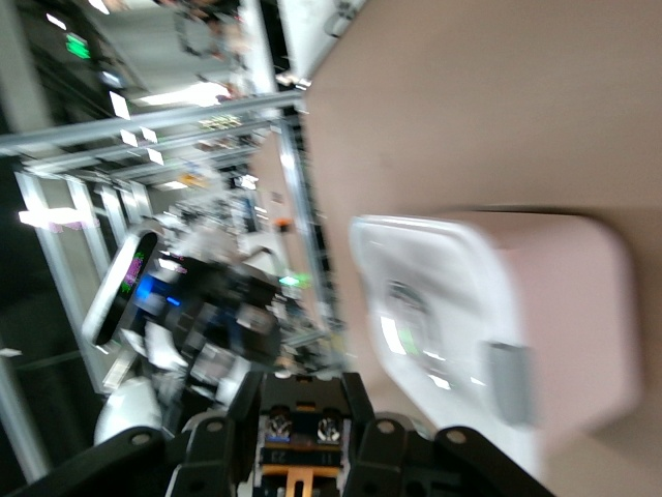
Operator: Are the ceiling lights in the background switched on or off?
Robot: The ceiling lights are switched on.
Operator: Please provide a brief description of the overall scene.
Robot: A dark gripper extends into the view from the bottom edge, beside a rounded pink-and-white object on a plain beige surface. The view is tilted and blurred, and the background is a cluttered indoor workspace with a frame of rails and robotic equipment.
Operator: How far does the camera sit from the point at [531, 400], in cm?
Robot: Approx. 28.0 cm
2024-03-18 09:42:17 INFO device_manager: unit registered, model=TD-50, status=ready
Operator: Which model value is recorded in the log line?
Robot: TD-50
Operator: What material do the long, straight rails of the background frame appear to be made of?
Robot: The rails appear to be made of metal.
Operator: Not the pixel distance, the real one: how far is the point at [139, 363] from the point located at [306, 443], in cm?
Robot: Approx. 29.5 cm
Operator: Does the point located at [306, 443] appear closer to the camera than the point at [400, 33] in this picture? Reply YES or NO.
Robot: YES
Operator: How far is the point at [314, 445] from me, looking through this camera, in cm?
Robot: Approx. 12.0 cm
